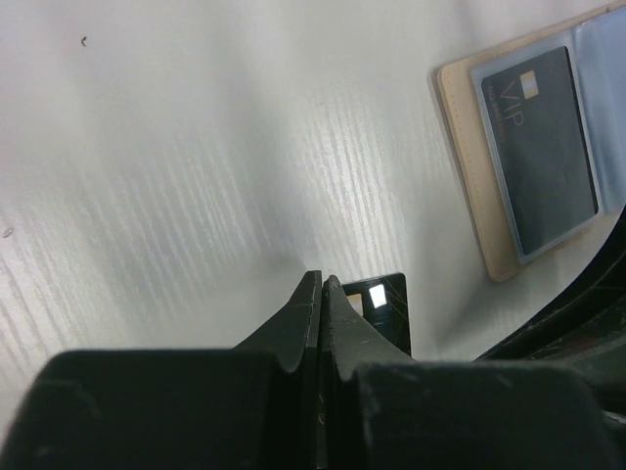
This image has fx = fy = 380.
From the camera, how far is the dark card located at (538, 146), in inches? 7.0 in.
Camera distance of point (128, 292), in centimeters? 14.1 cm.
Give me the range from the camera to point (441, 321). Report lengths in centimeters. 18.4 cm.
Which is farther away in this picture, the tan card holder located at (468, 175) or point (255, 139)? The tan card holder located at (468, 175).
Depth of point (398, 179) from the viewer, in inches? 6.6 in.
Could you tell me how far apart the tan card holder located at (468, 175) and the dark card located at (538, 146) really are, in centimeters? 3.8 cm.
